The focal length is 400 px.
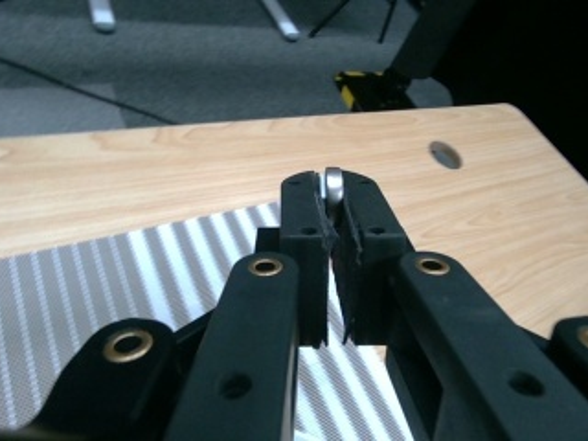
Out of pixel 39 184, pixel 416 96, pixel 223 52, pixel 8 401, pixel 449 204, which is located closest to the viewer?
pixel 8 401

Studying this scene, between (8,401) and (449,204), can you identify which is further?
(449,204)

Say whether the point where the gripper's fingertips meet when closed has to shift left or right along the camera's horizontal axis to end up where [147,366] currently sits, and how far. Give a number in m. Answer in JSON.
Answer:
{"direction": "left", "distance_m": 0.027}

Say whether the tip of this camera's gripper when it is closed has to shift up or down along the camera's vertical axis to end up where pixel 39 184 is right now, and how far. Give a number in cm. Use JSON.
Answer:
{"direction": "up", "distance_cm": 2.4}

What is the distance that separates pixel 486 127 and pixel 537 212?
156 mm

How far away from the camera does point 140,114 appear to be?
1.316 meters

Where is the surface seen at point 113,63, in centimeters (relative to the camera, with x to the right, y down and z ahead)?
(-63.7, -55.4, 141.0)

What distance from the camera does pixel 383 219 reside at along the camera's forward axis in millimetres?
91

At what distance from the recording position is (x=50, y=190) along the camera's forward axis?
31.9 centimetres

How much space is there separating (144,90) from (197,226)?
47.64 inches

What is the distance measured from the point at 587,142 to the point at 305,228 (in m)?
1.316

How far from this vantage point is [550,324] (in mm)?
404

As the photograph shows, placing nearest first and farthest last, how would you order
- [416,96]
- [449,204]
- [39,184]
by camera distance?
[39,184]
[449,204]
[416,96]

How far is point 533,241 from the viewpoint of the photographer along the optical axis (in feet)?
1.554

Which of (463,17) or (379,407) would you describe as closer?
(379,407)

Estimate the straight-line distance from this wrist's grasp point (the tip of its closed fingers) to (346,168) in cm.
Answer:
34.2

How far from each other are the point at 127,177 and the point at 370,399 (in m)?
0.270

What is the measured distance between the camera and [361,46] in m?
2.024

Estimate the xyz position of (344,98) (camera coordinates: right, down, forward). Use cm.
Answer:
(21.8, -52.6, 171.2)

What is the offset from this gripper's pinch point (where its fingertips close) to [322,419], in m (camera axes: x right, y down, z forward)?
(0.013, 0.145, 0.173)

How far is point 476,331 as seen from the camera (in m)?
0.060

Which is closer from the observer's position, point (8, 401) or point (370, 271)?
point (370, 271)

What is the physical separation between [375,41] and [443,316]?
230.2 centimetres

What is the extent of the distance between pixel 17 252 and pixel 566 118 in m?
1.351

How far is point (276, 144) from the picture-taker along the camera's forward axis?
0.429m

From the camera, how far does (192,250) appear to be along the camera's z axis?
1.067ft

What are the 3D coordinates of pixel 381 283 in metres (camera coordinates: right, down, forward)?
(0.019, 0.014, 0.088)
